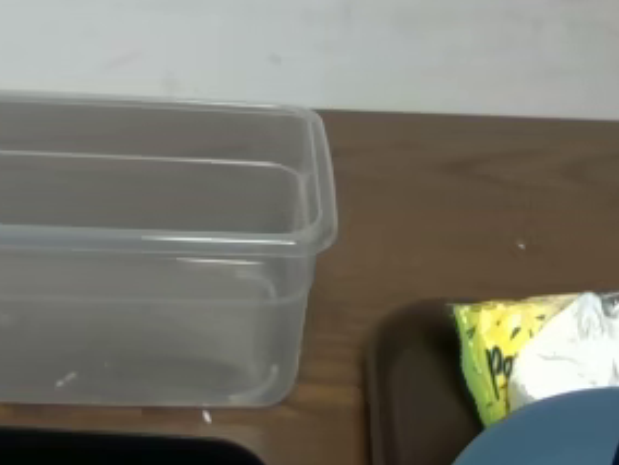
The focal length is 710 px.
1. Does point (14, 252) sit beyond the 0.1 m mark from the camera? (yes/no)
Yes.
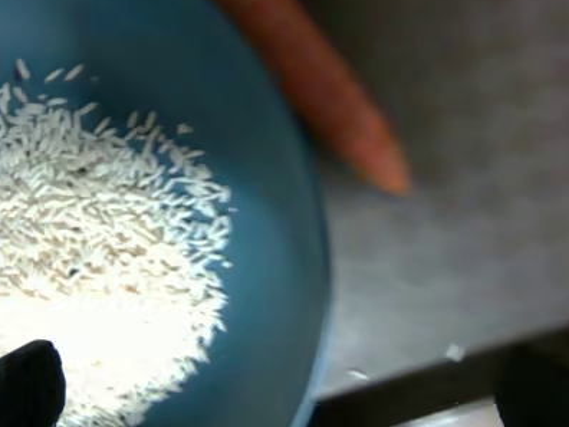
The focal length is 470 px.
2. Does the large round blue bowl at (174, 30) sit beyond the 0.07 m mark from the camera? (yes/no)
Yes.
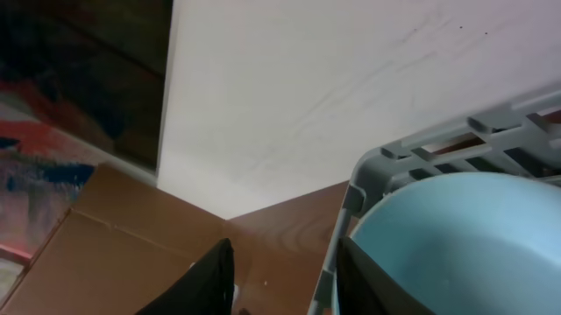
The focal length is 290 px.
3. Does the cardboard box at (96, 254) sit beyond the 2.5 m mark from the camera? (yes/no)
No.
